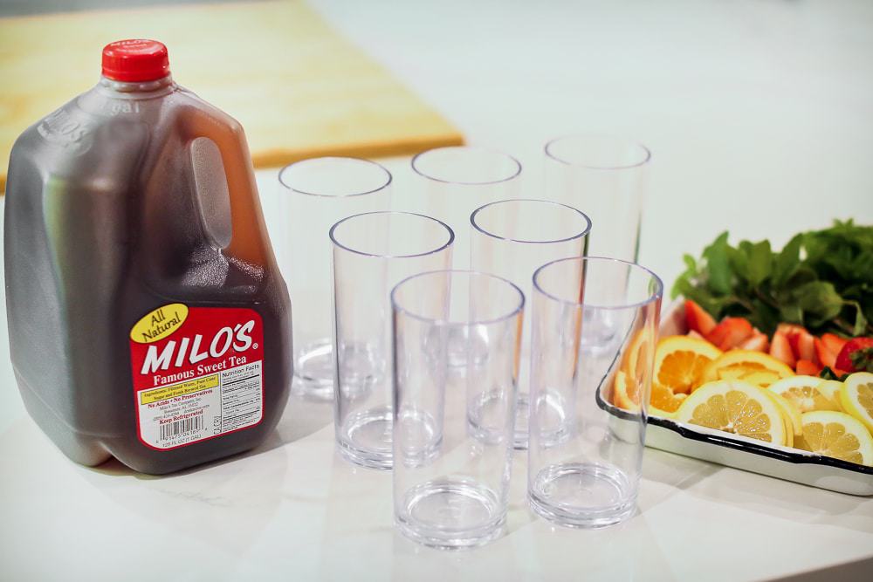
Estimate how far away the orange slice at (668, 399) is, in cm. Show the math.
Edges: (652, 382), (687, 397)
Real span ≈ 3.4 cm
Span in pixels = √((687 − 652)² + (397 − 382)²) = 38 px
Focal length ≈ 1060 px
Depth = focal length × real span ÷ span in pixels = 1060 × 3.4 ÷ 38 = 94.8 cm
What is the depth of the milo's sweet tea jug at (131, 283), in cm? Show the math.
Edges: (109, 43), (221, 460)
Real span ≈ 32.7 cm
Span in pixels = √((221 − 109)² + (460 − 43)²) = 432 px
Depth = focal length × real span ÷ span in pixels = 1060 × 32.7 ÷ 432 = 80.2 cm
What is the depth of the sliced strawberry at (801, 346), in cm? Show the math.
Edges: (796, 326), (796, 361)
Real span ≈ 3.5 cm
Span in pixels = 361 − 326 = 35 px
Depth = focal length × real span ÷ span in pixels = 1060 × 3.5 ÷ 35 = 106.0 cm
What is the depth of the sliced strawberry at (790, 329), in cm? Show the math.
Edges: (775, 330), (810, 333)
Real span ≈ 3.6 cm
Span in pixels = √((810 − 775)² + (333 − 330)²) = 35 px
Depth = focal length × real span ÷ span in pixels = 1060 × 3.6 ÷ 35 = 109.0 cm
